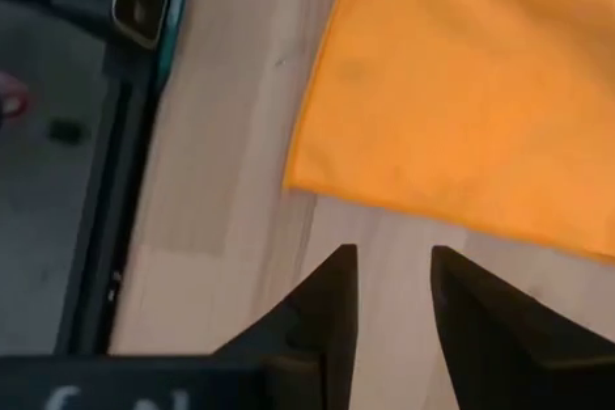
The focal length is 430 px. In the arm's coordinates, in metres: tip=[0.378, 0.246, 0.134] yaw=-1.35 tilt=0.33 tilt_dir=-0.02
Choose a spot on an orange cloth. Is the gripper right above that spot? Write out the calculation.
Orange cloth: pixel (542, 105)
Spot straight below the gripper: (363, 212)
Gap right in the image ≈ 0.111 m
Gap up in the image ≈ 0.065 m
Image right, in the arm's axes = (cos(yaw), sin(yaw)) = (cos(-1.35), sin(-1.35)) = (0.219, -0.976)
Image up, in the arm's axes = (-sin(yaw), cos(yaw)) = (0.976, 0.219)
Move = gap right × image right + gap up × image up = 0.111 × (0.219, -0.976) + 0.065 × (0.976, 0.219) = (0.088, -0.094) m
New position = tip + move = (0.378, 0.246) + (0.088, -0.094) = (0.466, 0.152) m
Distance to move = √(0.088² + (-0.094)²) = 0.129 m
Lined up (within 0.02 m)? 0.129 ≥ 0.02, so no
